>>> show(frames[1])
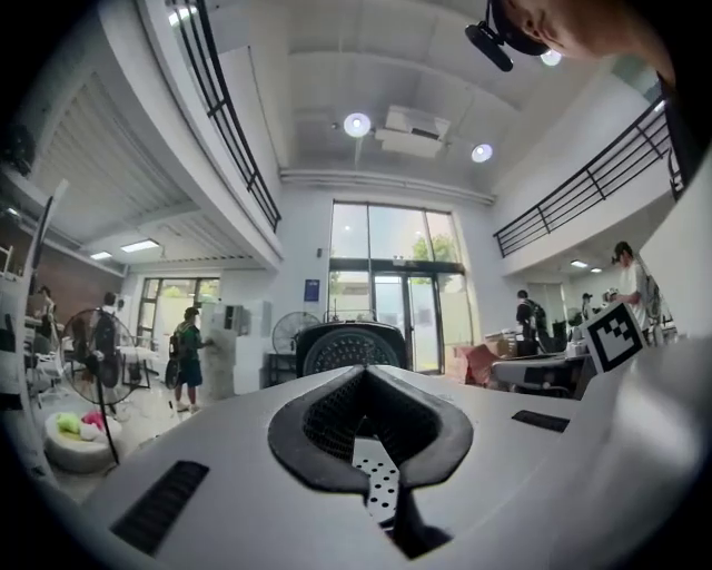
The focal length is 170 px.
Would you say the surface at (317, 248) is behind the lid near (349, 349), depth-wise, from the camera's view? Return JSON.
{"estimate": true}
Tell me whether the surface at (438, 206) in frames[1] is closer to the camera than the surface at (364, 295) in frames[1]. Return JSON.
{"estimate": false}
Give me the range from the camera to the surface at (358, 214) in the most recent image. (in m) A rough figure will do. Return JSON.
{"estimate_m": 4.3}
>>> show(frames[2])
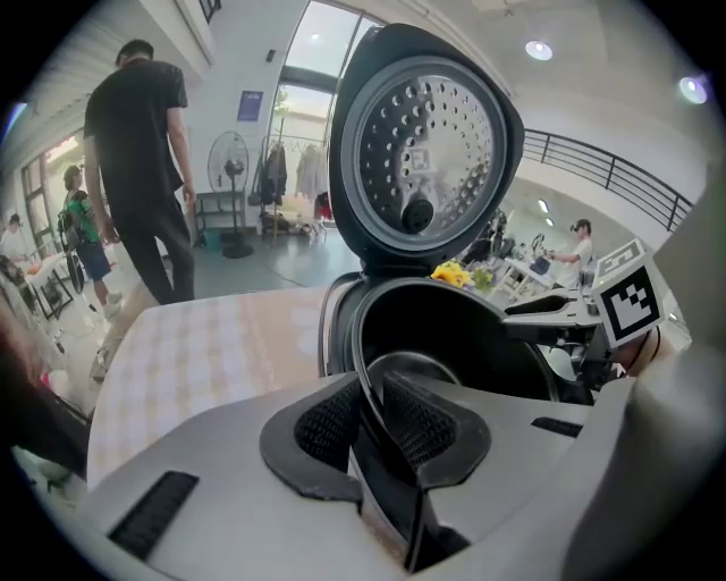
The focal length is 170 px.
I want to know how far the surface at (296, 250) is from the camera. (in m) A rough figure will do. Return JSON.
{"estimate_m": 2.3}
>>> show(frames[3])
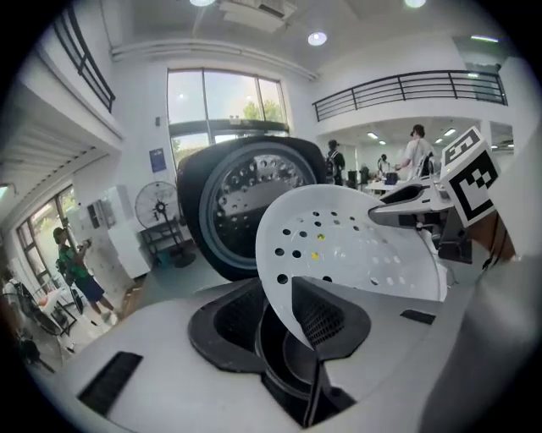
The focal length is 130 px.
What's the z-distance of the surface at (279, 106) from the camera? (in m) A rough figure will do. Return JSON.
{"estimate_m": 3.7}
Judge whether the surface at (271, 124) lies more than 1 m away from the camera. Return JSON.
{"estimate": true}
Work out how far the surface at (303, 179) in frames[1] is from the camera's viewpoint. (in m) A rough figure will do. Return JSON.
{"estimate_m": 3.7}
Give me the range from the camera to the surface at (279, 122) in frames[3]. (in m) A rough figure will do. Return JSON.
{"estimate_m": 3.8}
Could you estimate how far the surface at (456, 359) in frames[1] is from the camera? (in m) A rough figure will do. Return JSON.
{"estimate_m": 2.9}
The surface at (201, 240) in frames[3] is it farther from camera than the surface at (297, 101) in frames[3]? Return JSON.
{"estimate": false}
